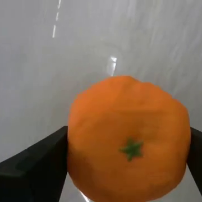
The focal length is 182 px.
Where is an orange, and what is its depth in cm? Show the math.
Location: (129, 141)
Opposite edges: (68, 139), (189, 139)
Size in pixels = 189 - 68 = 121 px
Physical size: about 6.2 cm
Depth = focal length * physical size / size in pixels = 182 * 6.2 / 121 = 9.3 cm
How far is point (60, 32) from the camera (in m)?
0.15
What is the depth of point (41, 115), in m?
0.16
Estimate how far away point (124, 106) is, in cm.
8.8
